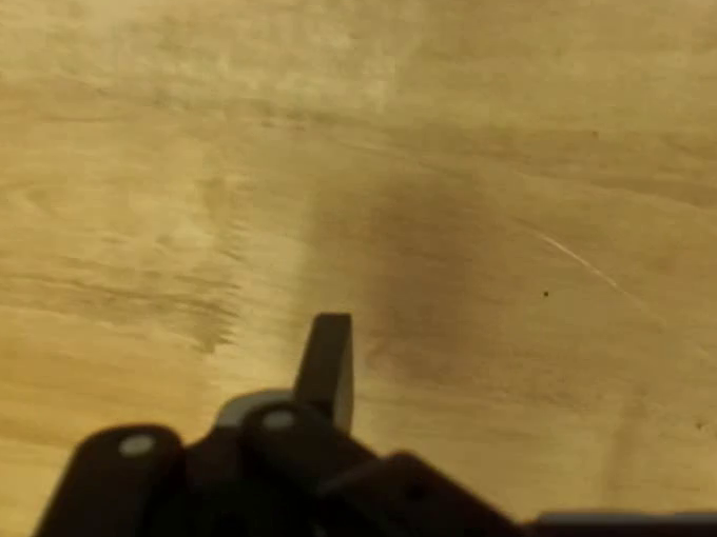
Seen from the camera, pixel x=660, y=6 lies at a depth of 22.8 centimetres.
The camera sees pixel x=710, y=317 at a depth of 24.1 centimetres.
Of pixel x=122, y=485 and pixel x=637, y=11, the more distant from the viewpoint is pixel x=637, y=11.
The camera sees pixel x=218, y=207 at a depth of 25.0 centimetres.
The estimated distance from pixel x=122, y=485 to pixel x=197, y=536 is 1.9 centimetres.
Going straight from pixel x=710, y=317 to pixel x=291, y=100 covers 15.0 centimetres.
